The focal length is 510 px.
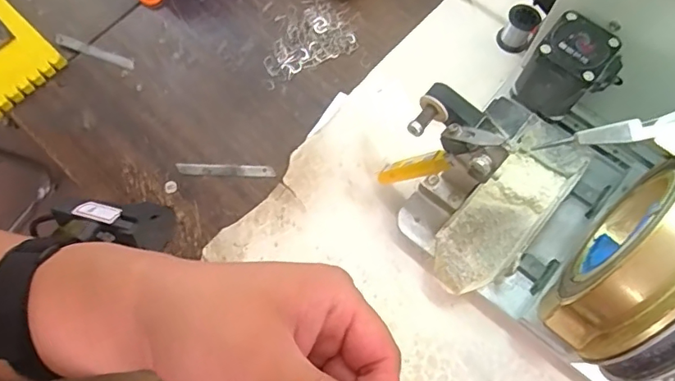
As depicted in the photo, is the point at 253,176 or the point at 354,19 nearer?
the point at 253,176

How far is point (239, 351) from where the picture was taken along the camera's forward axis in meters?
0.212

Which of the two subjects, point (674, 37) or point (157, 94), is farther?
point (157, 94)

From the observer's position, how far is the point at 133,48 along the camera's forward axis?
470 millimetres

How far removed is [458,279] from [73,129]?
1.146ft

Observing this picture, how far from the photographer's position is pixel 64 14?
0.490 meters

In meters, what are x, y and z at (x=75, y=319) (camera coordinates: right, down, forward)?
(-0.128, 0.063, 0.252)

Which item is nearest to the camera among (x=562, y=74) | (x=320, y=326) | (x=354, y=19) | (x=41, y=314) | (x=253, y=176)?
(x=320, y=326)

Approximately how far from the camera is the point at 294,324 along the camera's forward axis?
0.228 m

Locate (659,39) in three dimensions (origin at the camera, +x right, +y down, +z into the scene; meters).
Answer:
(0.212, -0.099, 0.338)

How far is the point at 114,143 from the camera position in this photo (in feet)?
1.446

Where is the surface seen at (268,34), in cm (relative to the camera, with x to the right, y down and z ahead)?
(-6.3, -14.3, 47.0)

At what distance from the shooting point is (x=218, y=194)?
1.372ft

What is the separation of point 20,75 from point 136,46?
0.100 m

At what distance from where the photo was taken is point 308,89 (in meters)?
0.448

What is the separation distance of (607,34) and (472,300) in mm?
203

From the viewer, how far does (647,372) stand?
215 mm

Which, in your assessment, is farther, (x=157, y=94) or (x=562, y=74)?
(x=157, y=94)

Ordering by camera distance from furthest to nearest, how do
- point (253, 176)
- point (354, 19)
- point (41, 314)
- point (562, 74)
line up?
point (354, 19), point (253, 176), point (562, 74), point (41, 314)

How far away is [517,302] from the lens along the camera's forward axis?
0.367 metres

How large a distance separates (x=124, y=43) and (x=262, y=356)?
369mm

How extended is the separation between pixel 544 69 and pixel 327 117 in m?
0.175

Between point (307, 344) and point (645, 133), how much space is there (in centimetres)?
18.2
